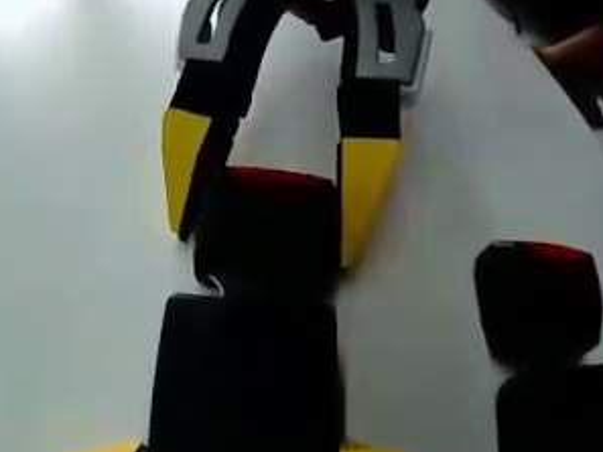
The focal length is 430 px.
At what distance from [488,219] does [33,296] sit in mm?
196

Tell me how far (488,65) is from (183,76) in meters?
0.237

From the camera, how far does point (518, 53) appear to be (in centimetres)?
31.7

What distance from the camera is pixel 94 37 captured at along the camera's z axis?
0.261 metres

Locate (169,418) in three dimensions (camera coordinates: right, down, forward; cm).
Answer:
(-3.0, 4.5, 9.0)

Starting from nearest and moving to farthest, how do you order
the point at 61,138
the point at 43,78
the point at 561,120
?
the point at 61,138 < the point at 43,78 < the point at 561,120

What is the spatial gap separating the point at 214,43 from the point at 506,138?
6.81 inches

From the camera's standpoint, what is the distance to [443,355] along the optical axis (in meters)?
0.144

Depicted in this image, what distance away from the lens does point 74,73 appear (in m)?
0.230

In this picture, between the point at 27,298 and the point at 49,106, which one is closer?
the point at 27,298

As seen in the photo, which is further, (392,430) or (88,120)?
(88,120)

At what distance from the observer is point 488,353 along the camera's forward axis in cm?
14.6

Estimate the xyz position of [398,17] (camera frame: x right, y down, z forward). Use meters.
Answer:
(0.039, -0.078, 0.146)

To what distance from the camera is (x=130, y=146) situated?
0.624 ft

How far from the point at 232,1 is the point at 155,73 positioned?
0.096 metres

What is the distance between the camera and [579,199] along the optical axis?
20.8cm

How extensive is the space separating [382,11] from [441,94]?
0.115m

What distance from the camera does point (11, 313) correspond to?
0.429ft

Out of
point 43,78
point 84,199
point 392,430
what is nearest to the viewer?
point 392,430

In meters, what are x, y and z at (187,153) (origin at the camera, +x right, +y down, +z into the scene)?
(-0.042, -0.028, 0.155)

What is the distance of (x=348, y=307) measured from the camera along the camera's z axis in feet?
0.498
